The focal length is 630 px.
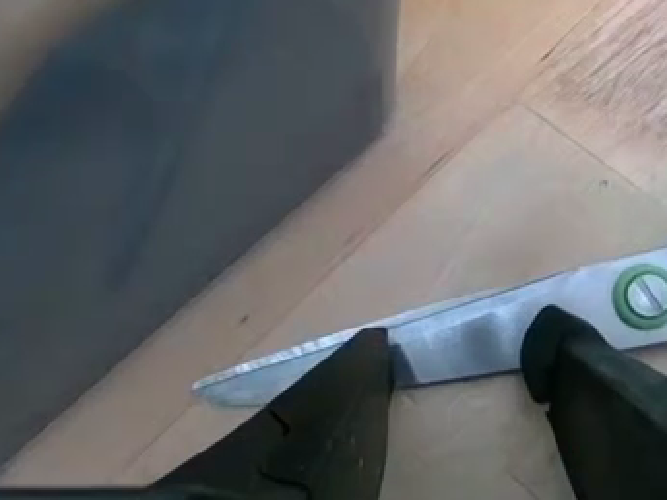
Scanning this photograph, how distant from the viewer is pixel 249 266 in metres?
0.12

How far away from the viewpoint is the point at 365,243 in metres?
0.12

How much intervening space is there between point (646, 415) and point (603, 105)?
0.07m

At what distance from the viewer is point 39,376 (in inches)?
4.35

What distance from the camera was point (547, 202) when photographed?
113 millimetres

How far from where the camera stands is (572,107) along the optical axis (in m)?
0.12

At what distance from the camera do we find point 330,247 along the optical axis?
4.60 inches

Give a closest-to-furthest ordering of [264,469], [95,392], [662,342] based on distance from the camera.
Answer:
[264,469], [662,342], [95,392]

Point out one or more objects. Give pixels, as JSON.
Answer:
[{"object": "grey bin", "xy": [72, 136]}]

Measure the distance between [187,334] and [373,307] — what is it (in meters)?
0.03

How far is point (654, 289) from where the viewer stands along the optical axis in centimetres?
9.7

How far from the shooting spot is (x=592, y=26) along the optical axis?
126 millimetres

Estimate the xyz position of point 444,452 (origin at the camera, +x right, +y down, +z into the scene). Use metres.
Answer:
(0.018, 0.033, 0.101)

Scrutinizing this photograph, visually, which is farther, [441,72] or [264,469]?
[441,72]

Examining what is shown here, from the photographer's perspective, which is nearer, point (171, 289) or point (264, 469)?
point (264, 469)

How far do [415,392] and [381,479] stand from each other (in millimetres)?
15

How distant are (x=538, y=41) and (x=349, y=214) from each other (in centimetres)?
5.5

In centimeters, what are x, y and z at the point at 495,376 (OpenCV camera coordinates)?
(2.7, 2.1, 10.2)
